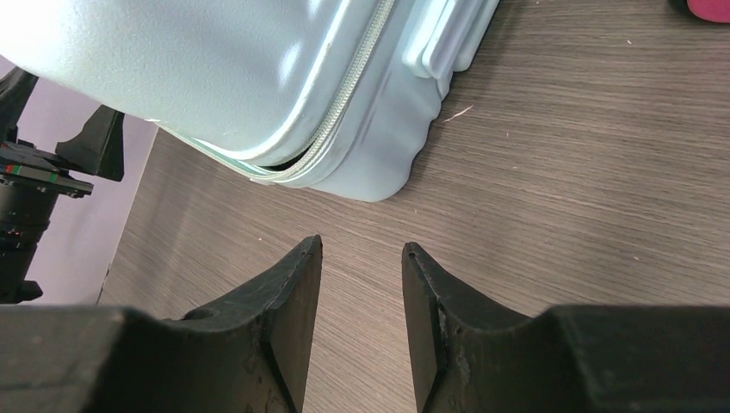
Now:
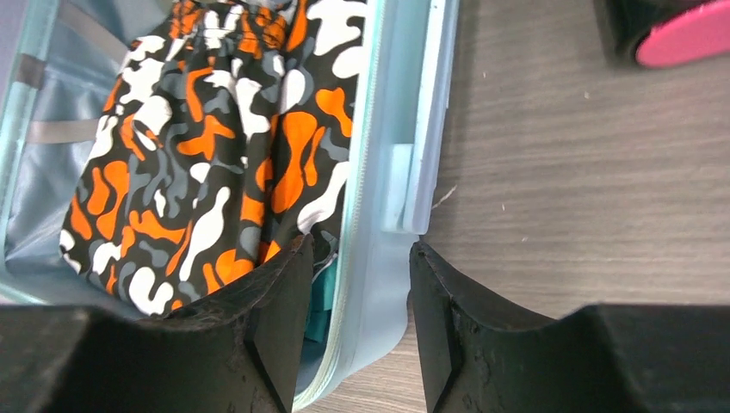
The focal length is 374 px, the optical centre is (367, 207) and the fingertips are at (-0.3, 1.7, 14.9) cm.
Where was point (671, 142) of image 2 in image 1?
[691, 104]
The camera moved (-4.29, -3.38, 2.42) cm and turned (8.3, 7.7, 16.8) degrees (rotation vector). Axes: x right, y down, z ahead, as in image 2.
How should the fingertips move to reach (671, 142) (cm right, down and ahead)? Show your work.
Match in image 1: (691, 104)
Lens distortion: small
Corrected for the turn = (691, 104) rotated by (-8.3, -7.7, -16.8) degrees = (572, 96)
Parallax in x = 572 - 671 = -99 px
Pixels from centre = 572 - 367 = 205 px
Depth = (focal length * move right - pixels from centre * move ahead) / parallax = (374 * (-4.29) - 205 * 2.42) / (-99) = (-1604.46 - 496.1) / (-99) = -2100.56 / (-99) = 21.2 cm
Right of the camera ≈ 17.5 cm
Down from the camera ≈ -3.8 cm
Offset = (right, down, depth) - fingertips = (17.5, -3.8, 21.2) - (-0.3, 1.7, 14.9) = (17.8, -5.5, 6.3) cm
Between the fingers? no
